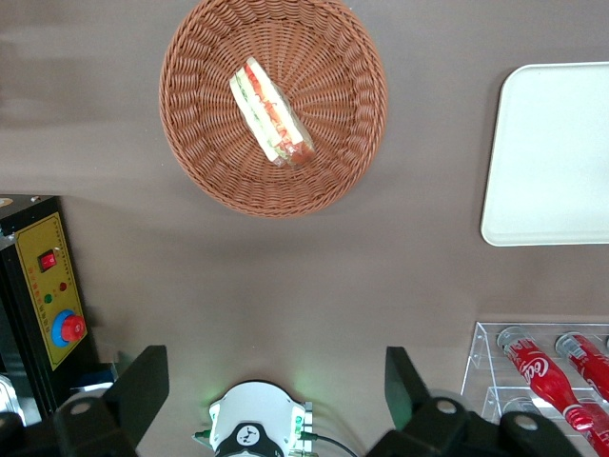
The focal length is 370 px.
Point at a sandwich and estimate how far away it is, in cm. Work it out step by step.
Pixel: (270, 114)
Edges: (249, 128), (288, 103)
Size in pixels = √((288 - 249)² + (128 - 103)²) = 46 px
True size ≈ 5.4 cm
Depth = focal length · true size / size in pixels = 370 · 5.4 / 46 = 43.4 cm
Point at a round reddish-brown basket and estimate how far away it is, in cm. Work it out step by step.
Pixel: (200, 142)
Edges: (160, 109), (385, 109)
Size in pixels = 385 - 160 = 225 px
True size ≈ 29.0 cm
Depth = focal length · true size / size in pixels = 370 · 29.0 / 225 = 47.7 cm
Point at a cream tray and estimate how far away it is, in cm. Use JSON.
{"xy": [552, 152], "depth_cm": 54.1}
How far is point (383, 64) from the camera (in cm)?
50.1
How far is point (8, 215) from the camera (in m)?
0.482
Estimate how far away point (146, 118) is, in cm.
53.4
